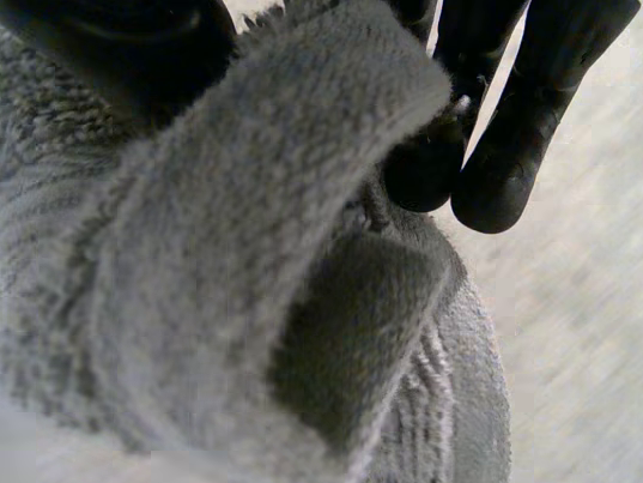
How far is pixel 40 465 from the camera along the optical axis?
1.578 feet

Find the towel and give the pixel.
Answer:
(235, 264)

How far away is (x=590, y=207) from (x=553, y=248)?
0.264 feet

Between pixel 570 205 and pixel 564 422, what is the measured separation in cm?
26.2

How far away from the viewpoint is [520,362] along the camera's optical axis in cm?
52.6

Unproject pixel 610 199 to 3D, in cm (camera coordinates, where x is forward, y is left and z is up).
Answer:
(59.2, -37.3, 5.4)

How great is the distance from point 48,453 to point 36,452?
0.012 metres

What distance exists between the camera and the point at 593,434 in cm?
50.7

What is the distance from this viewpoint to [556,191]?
592 mm

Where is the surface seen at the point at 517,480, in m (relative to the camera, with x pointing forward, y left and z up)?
(0.490, -0.207, -0.252)

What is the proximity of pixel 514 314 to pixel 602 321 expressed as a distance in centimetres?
10.8

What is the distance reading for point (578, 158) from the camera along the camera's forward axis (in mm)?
607

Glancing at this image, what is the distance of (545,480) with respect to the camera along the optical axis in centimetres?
49.2

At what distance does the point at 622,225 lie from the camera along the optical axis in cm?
58.2

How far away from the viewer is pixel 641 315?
548 mm
